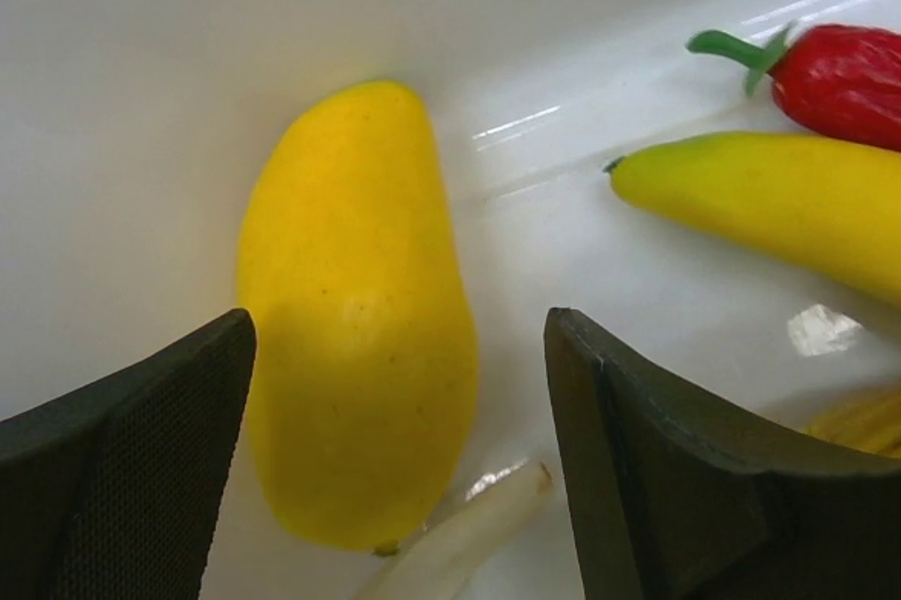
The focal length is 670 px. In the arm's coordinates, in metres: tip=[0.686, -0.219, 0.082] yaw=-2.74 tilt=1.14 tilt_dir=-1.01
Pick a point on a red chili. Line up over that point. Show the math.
Red chili: pixel (872, 88)
Where the gripper would land: (412, 327)
Gap right in the image: about 0.106 m
Gap up in the image: about 0.051 m
Image right, in the arm's axes = (cos(yaw), sin(yaw)) = (cos(-2.74), sin(-2.74)) = (-0.920, -0.391)
Image up, in the arm's axes = (-sin(yaw), cos(yaw)) = (0.391, -0.920)
Move = gap right * image right + gap up * image up = 0.106 * (-0.920, -0.391) + 0.051 * (0.391, -0.920) = (-0.078, -0.088) m
Target = tip + move = (0.686, -0.219) + (-0.078, -0.088) = (0.608, -0.307) m
Distance to move = sqrt((-0.078)^2 + (-0.088)^2) = 0.118 m
Lined up before the move (within 0.02 m)? 0.118 >= 0.02, so no
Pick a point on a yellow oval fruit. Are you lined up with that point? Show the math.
Yellow oval fruit: pixel (364, 389)
Where the gripper would land: (412, 327)
Gap right in the image: about -0.010 m
Gap up in the image: about -0.014 m
Image right, in the arm's axes = (cos(yaw), sin(yaw)) = (cos(-2.74), sin(-2.74)) = (-0.920, -0.391)
Image up, in the arm's axes = (-sin(yaw), cos(yaw)) = (0.391, -0.920)
Move = gap right * image right + gap up * image up = -0.010 * (-0.920, -0.391) + (-0.014) * (0.391, -0.920) = (0.004, 0.017) m
Target = tip + move = (0.686, -0.219) + (0.004, 0.017) = (0.690, -0.202) m
Distance to move = sqrt(0.004^2 + 0.017^2) = 0.017 m
Lined up (within 0.02 m)? 0.017 < 0.02, so yes
